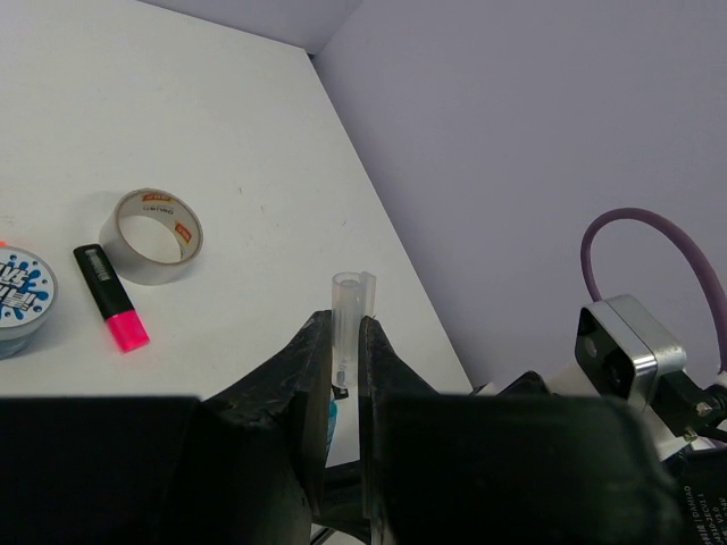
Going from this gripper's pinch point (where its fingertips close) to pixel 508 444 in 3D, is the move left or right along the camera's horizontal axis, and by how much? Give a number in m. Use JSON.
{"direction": "right", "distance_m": 0.016}

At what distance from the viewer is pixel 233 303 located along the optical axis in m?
0.499

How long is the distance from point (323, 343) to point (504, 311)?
0.676 metres

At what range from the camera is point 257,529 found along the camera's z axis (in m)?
0.065

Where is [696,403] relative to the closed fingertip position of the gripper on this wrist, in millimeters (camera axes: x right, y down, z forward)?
(140, 35, 28)

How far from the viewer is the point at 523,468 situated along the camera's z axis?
0.101ft

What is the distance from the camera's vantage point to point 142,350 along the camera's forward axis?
0.411m

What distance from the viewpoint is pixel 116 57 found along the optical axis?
526 mm

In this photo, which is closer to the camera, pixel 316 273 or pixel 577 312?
pixel 316 273

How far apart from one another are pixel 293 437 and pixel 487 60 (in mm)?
742

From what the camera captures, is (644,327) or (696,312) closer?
(644,327)

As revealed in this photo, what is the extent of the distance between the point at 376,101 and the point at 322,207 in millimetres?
276

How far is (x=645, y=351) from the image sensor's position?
185 millimetres

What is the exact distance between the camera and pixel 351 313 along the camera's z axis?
151mm

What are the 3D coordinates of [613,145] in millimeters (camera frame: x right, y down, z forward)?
(345, -180, 609)

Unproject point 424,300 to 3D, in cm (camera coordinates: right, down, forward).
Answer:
(10.4, 4.1, 76.8)

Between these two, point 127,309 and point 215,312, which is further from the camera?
point 215,312

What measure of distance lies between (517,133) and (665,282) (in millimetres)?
298

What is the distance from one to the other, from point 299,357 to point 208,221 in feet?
1.503

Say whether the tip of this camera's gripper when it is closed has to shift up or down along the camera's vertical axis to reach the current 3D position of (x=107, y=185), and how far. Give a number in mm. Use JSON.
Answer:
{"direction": "up", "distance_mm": 110}

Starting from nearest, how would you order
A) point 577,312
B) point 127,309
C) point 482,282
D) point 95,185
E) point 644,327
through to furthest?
1. point 644,327
2. point 127,309
3. point 95,185
4. point 577,312
5. point 482,282

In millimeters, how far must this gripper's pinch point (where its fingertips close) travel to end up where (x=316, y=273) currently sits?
467

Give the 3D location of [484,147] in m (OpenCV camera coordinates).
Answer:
(0.195, -0.209, 0.717)

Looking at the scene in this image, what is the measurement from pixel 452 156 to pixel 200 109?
40.3cm

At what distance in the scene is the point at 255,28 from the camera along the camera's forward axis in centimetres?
73.1

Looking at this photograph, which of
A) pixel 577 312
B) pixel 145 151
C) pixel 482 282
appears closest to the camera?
pixel 145 151

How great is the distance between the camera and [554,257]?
0.683 metres
